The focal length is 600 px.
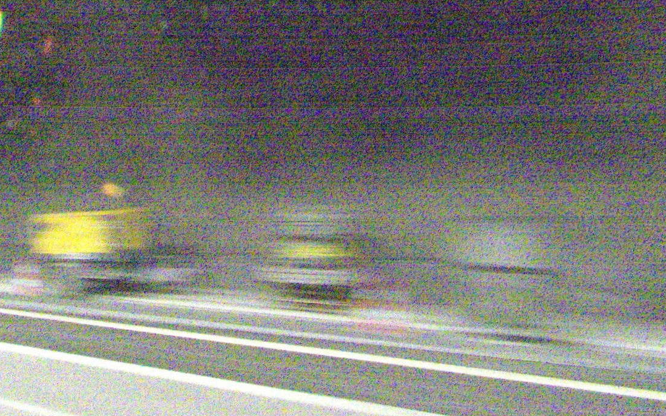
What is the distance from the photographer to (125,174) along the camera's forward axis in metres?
13.5

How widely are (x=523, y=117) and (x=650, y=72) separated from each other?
1723mm

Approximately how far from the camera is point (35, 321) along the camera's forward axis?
8.34 meters

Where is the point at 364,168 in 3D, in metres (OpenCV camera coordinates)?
(0.54, -0.70, 10.97)

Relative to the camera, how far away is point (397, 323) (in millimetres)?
8875

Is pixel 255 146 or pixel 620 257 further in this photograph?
pixel 255 146

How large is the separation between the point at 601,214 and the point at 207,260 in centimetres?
735

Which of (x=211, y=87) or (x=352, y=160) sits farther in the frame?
(x=211, y=87)

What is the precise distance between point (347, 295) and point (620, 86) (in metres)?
4.92

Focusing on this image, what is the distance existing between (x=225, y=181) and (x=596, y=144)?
22.4 ft

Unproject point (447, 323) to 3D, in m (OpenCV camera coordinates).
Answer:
(1.61, 1.58, 8.72)

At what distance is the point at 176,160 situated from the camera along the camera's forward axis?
1278cm

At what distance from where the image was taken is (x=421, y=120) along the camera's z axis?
10.4m

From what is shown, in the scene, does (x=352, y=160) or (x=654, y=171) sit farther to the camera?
(x=352, y=160)

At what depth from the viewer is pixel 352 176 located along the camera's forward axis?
437 inches

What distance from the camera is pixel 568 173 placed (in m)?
9.57

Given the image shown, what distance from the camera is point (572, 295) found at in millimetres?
7585

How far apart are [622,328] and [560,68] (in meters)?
3.67

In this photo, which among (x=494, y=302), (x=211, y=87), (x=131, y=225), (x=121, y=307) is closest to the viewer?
(x=494, y=302)

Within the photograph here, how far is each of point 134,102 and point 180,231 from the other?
9.61 ft

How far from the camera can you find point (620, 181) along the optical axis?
30.5 feet

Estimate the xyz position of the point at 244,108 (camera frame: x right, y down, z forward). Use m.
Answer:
(-1.77, -1.88, 11.66)

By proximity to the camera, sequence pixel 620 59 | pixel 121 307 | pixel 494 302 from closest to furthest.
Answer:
pixel 494 302, pixel 620 59, pixel 121 307
